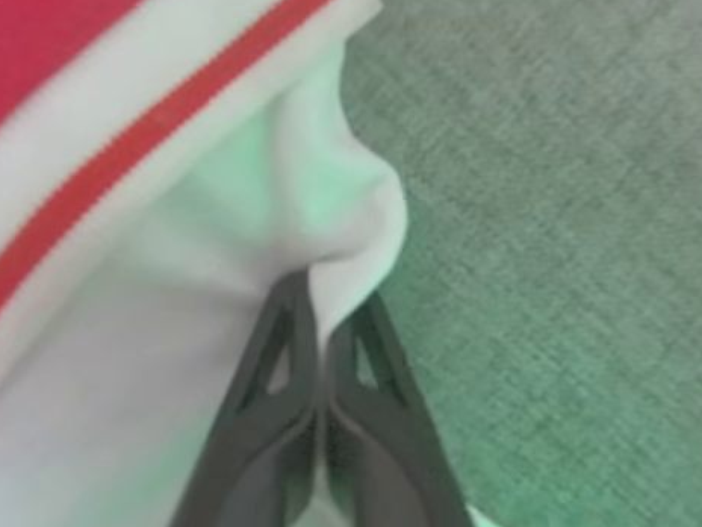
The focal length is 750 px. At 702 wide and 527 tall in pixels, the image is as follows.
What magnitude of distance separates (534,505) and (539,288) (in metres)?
0.03

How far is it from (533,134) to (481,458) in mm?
45

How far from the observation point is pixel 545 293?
0.11 m

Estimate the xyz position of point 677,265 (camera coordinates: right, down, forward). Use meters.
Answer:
(0.047, 0.000, 0.113)

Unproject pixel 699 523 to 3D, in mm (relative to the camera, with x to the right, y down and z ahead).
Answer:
(52, 38, 121)

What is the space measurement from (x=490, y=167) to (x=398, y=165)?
0.52 inches

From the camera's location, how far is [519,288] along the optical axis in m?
0.11

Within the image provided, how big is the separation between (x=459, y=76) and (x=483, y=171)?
0.01 metres

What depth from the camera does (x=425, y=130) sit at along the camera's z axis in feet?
0.33

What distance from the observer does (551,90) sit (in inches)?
4.11

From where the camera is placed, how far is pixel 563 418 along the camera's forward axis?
112 millimetres

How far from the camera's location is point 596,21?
4.13 inches

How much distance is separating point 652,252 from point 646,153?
0.047ft

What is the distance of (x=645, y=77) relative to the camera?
0.11 m

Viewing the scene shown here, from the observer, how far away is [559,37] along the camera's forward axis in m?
0.10

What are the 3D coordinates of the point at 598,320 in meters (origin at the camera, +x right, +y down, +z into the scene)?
(0.035, 0.008, 0.111)

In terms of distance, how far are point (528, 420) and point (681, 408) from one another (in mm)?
25

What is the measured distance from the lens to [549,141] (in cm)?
10.5
